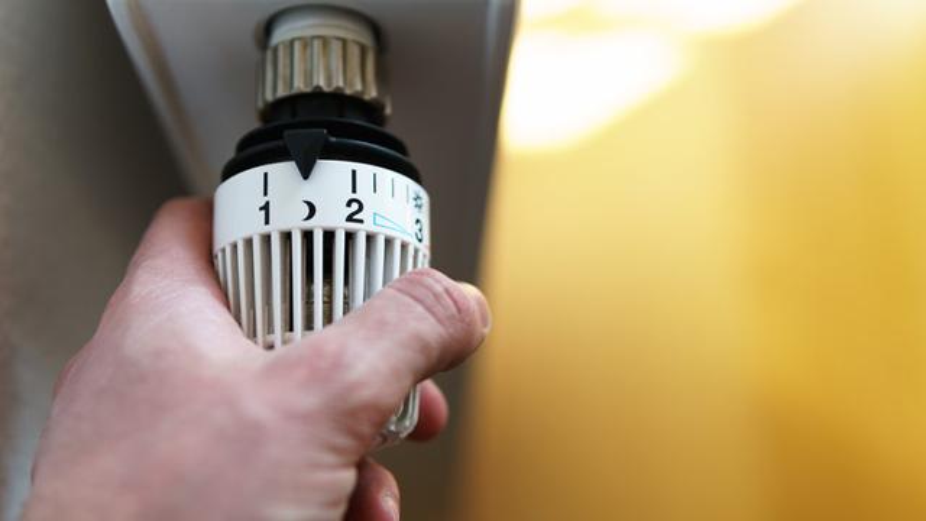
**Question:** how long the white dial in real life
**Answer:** 4.9cm

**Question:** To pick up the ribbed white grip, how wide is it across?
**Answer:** 4.9cm

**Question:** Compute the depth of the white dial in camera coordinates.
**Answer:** 28.9cm

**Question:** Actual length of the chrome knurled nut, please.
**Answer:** 2.9cm

